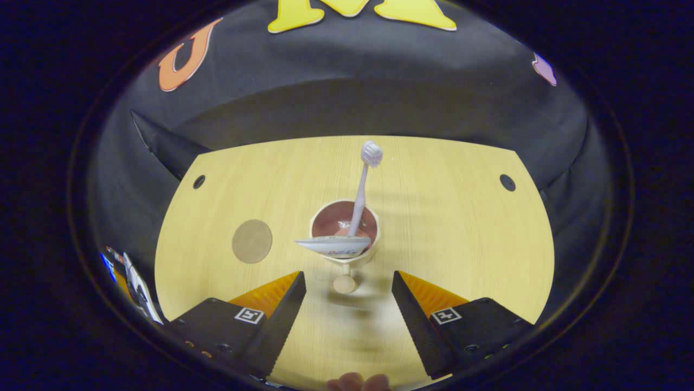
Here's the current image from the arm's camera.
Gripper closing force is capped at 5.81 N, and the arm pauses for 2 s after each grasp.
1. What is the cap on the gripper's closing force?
The closing force is capped at 5.81 N.
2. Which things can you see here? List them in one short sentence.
I can see a cup, a toothbrush, a toothpaste tube, a round tan disc, a wooden table, two gripper jaws, dark fabric and some colourful letters.
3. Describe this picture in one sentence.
A wide-angle view from a gripper shows a light wooden table with a toothbrush standing in a cup, a tube resting at the cup's rim and a flat round disc to the left.
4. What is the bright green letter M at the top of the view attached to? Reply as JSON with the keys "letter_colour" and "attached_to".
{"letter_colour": "yellow, not green", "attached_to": "dark backdrop"}
5. How far apart are the coaster at (252, 241) and the tabletop at (460, 218) in real space, point to point?
roughly 380 millimetres
